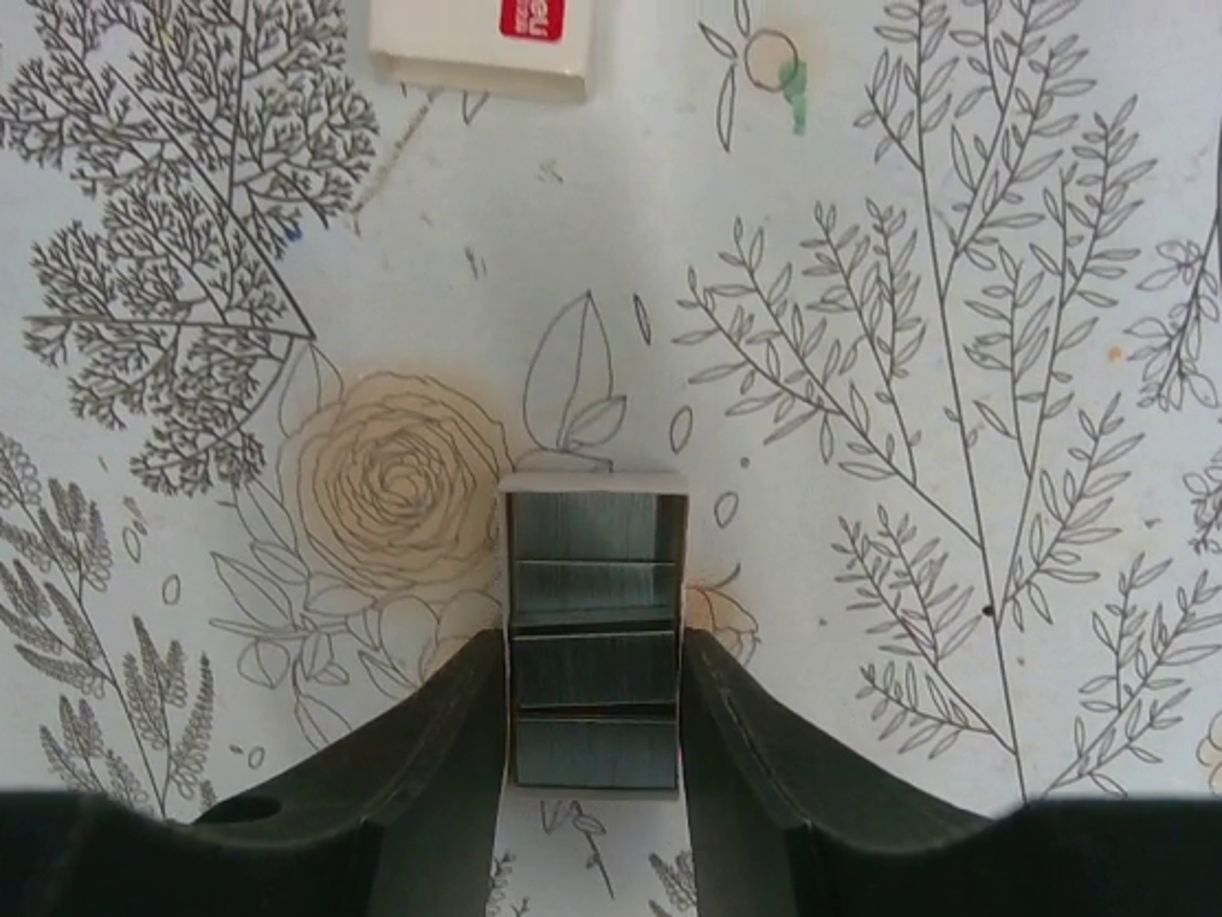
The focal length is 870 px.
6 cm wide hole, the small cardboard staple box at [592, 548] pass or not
yes

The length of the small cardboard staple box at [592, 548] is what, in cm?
The estimate for the length of the small cardboard staple box at [592, 548] is 5.3 cm.

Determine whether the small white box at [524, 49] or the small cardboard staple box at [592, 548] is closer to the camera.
The nearer to the camera, of the small white box at [524, 49] and the small cardboard staple box at [592, 548], is the small white box.

